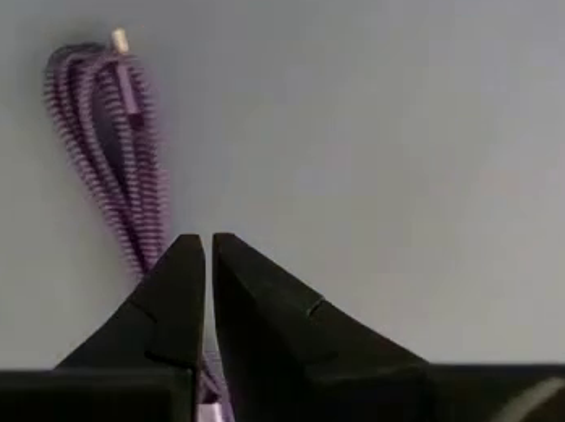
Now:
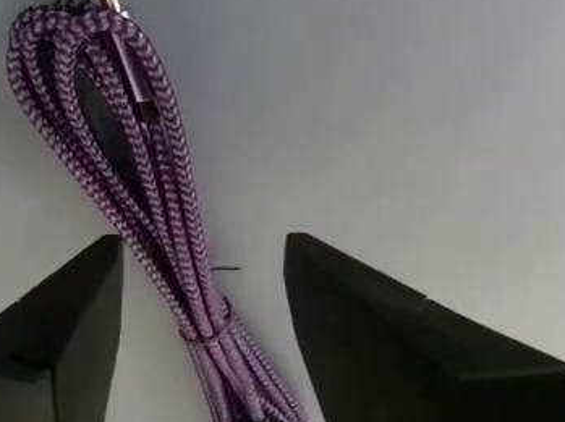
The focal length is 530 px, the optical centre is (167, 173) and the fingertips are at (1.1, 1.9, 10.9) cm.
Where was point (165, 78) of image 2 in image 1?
[152, 96]
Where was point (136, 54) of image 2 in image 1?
[135, 78]
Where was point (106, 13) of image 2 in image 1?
[117, 51]
